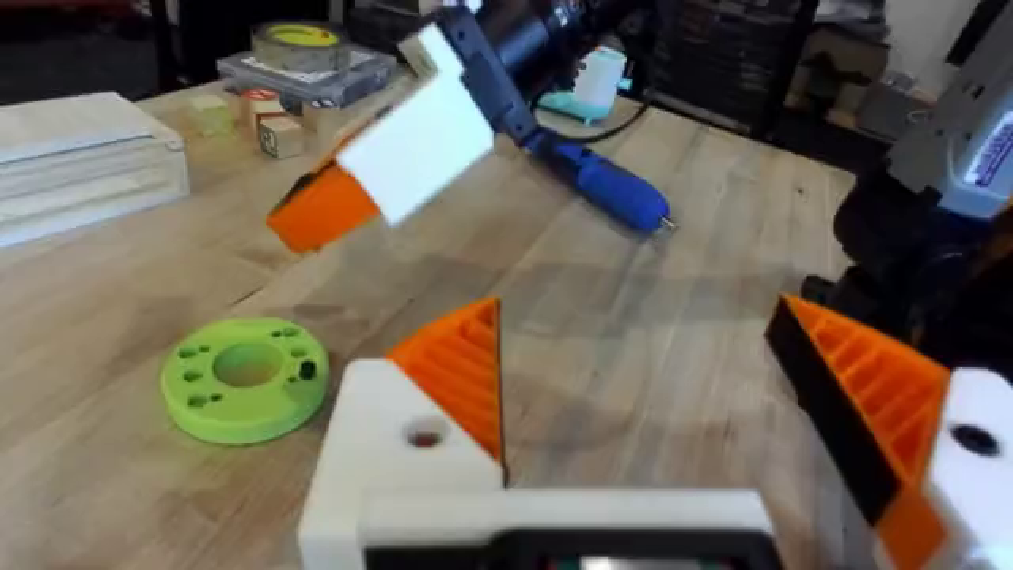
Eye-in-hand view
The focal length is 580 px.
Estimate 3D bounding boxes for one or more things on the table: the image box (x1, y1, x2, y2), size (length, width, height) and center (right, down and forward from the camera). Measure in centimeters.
- green plastic disc: [161, 318, 329, 445]; [8.4, 8.3, 2.0]; [-14.9, 5.7, 33.4] cm

